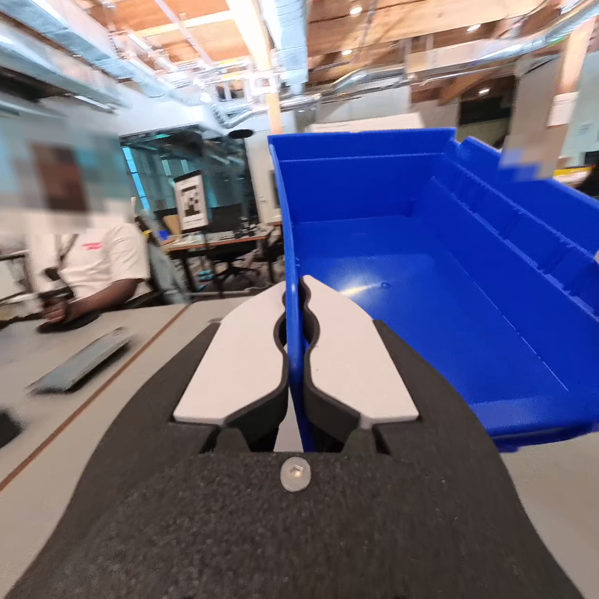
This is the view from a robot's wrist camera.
Between the point at (66, 75) and the point at (451, 57), what's closest to the camera?
The point at (66, 75)
Relative to the camera, is the point at (166, 129) nearer than the point at (145, 84)? (yes/no)
No
Please report the distance between the lens and the point at (427, 158). A rough figure will do.
0.3 m
Is the point at (540, 532) more in the foreground than the point at (52, 504)? (yes/no)
Yes
Distance of the point at (451, 57) relative to the point at (145, 84)? A rough figure will do.
5.0 m
